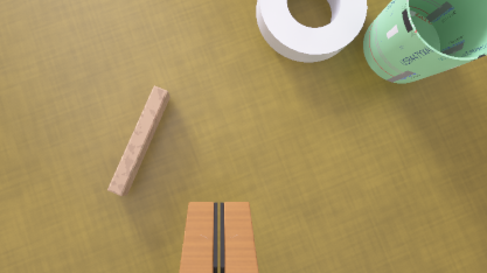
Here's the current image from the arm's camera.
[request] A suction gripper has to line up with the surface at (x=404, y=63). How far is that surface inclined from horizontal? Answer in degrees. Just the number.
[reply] 88
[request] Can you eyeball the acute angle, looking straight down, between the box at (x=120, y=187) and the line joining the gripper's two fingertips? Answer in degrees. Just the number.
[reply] 68
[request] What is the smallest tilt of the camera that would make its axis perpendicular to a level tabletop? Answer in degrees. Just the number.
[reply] 7
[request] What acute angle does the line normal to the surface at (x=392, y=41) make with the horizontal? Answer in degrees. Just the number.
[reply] 2
